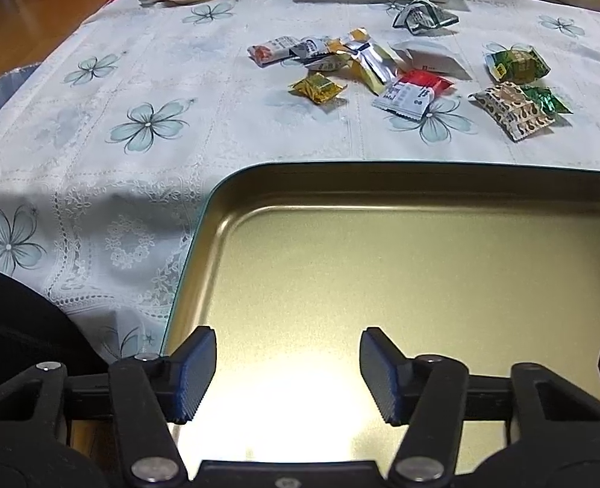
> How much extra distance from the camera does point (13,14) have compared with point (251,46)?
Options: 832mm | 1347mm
1347mm
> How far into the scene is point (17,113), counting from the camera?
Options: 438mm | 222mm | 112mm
438mm
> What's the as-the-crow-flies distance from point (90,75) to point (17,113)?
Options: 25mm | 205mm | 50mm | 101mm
101mm
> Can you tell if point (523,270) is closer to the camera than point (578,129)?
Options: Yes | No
Yes
